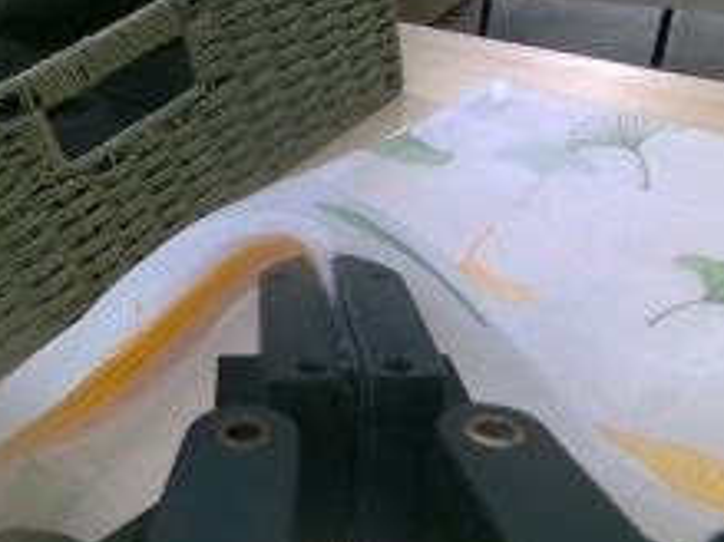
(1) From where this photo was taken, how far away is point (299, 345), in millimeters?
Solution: 85 mm
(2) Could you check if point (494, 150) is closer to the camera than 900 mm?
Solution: yes
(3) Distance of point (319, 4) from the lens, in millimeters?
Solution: 387 mm
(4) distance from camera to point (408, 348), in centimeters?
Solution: 8.6 cm
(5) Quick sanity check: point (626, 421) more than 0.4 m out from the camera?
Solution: no
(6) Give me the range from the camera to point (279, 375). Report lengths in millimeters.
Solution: 78 mm
